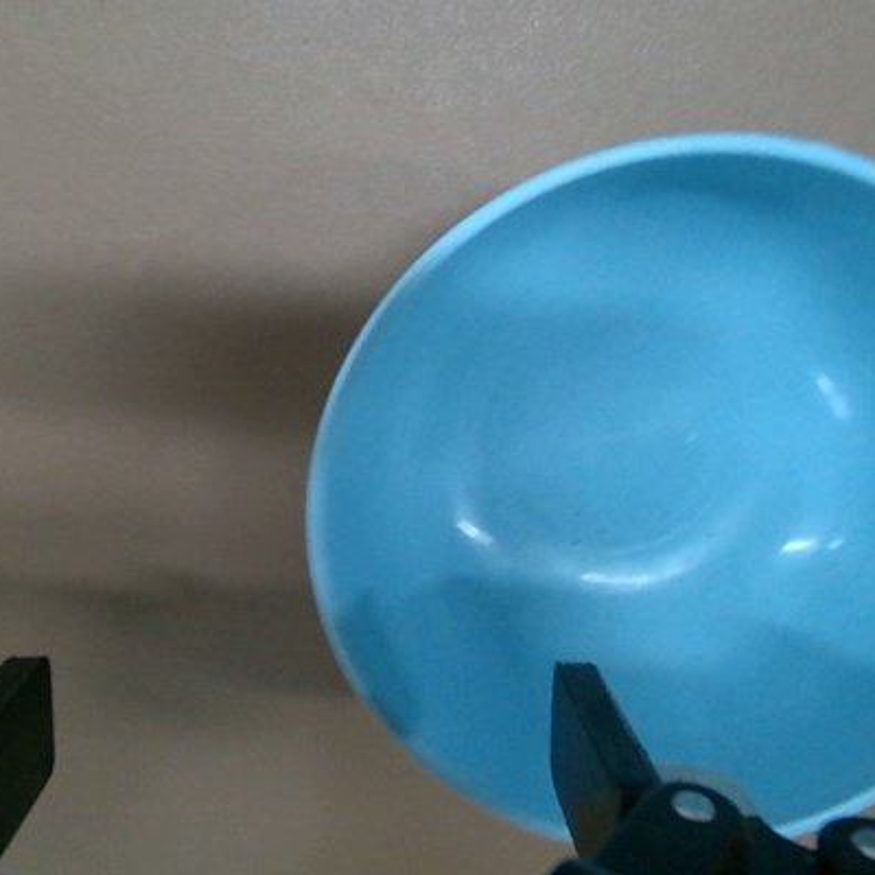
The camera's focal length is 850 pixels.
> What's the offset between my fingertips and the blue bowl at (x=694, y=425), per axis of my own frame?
0.087 meters to the right, 0.044 meters up, 0.033 meters forward.
